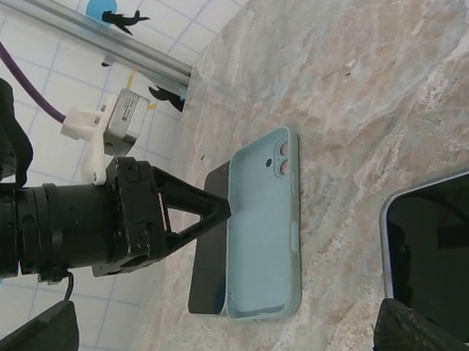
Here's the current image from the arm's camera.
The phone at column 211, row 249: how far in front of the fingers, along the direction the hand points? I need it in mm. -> Approximately 231 mm.
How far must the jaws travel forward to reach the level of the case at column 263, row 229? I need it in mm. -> Approximately 185 mm.
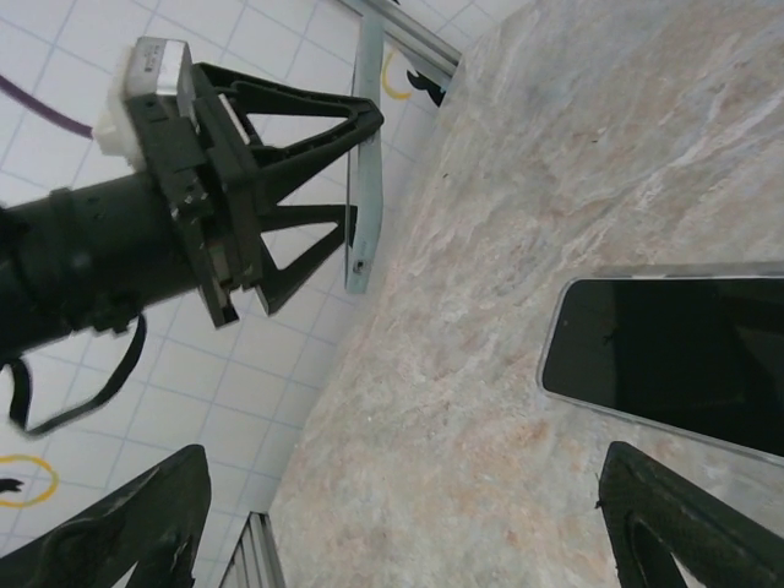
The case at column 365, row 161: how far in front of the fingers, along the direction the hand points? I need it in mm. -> Approximately 150 mm.
